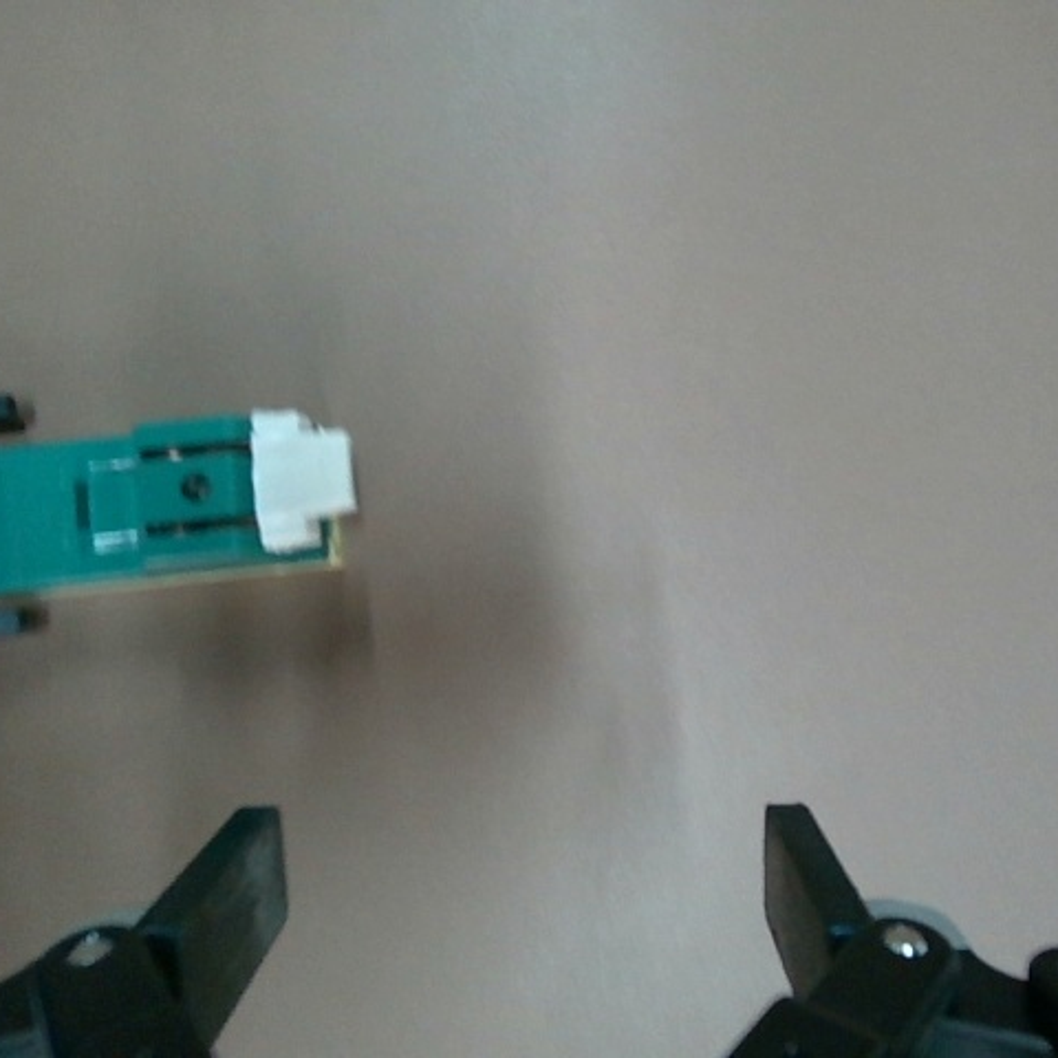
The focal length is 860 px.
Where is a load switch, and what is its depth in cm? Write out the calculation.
Location: (131, 503)
Edge pixels: (121, 438), (136, 581)
Span in pixels = √((136 − 121)² + (581 − 438)²) = 144 px
Actual span ≈ 4.3 cm
Distance = focal length × actual span ÷ span in pixels = 860 × 4.3 ÷ 144 = 25.7 cm
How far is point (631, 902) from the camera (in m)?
0.279
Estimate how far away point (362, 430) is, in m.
0.288
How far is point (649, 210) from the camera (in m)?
0.303
